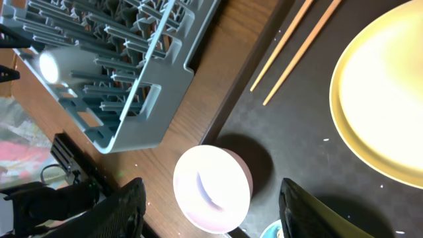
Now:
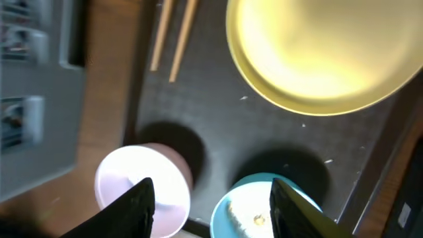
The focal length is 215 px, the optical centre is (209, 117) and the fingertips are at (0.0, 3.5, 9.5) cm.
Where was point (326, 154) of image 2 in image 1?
[399, 224]
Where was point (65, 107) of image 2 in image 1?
[171, 98]
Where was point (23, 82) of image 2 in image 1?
[156, 74]
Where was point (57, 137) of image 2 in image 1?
[158, 119]
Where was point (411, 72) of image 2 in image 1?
out of view
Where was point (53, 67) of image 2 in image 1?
[178, 67]
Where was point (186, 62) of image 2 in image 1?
[283, 91]
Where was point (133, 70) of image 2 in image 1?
[234, 85]
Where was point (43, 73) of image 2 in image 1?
[170, 71]
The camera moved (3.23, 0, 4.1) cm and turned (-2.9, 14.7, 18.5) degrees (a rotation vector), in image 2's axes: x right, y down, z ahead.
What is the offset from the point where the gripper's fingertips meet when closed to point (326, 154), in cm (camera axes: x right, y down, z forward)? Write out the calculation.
Same point in image 1: (399, 224)
Lens distortion: small
With the camera's turn undone = (399, 224) rotated by (2.9, -14.7, -18.5) degrees = (333, 149)
Parallax in x = 333 - 326 = 7 px, too small to triangulate
Depth by eye ~ 23.7 cm
Right of the camera = (x - centre x) * depth / focal length = (326 - 209) * 23.7 / 215 = 12.9 cm
Down from the camera = (y - centre y) * depth / focal length = (154 - 117) * 23.7 / 215 = 4.1 cm
From the fingertips = (right, down, depth) - fingertips = (12.9, 4.1, 23.7) - (0.0, 3.5, 9.5) = (12.9, 0.6, 14.2) cm
If I closed now, would that point be between the fingertips? no
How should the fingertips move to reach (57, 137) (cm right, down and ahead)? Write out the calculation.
Same point in image 1: (158, 119)
Lens distortion: small
With the camera's turn undone = (158, 119) rotated by (2.9, -14.7, -18.5) degrees = (98, 135)
Parallax in x = 98 - 57 = 41 px
Pixels from centre = 98 - 209 = -111 px
Depth = (focal length * move right - pixels from centre * move ahead) / parallax = (215 * 3.23 - (-111) * 4.1) / 41 = (694.45 - (-455.1)) / 41 = 1149.55 / 41 = 28.0 cm
Right of the camera ~ -20.0 cm
Down from the camera ~ 2.6 cm
From the fingertips = (right, down, depth) - fingertips = (-20.0, 2.6, 28.0) - (0.0, 3.5, 9.5) = (-20.0, -0.9, 18.5) cm
If I closed now, would that point be between the fingertips? no
